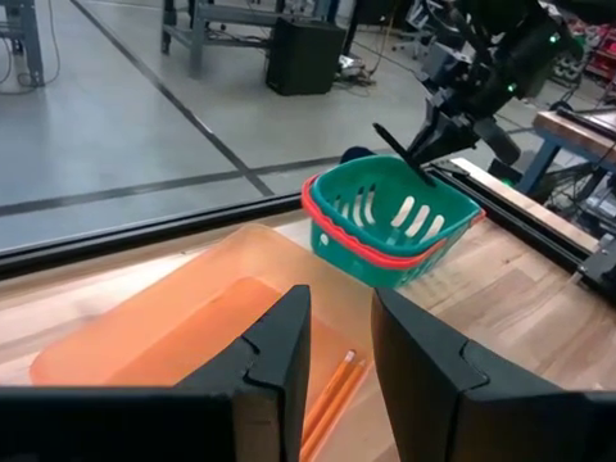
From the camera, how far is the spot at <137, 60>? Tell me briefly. 349.5cm or so.
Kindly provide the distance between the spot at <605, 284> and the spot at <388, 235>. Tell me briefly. About 33.1cm, straight-line.
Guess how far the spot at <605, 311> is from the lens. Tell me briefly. Approximately 59.5cm.
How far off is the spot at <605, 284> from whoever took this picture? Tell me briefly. Depth: 61.2cm.
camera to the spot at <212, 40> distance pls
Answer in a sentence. Its depth is about 341.1cm.
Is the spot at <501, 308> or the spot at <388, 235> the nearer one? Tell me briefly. Looks like the spot at <501, 308>.
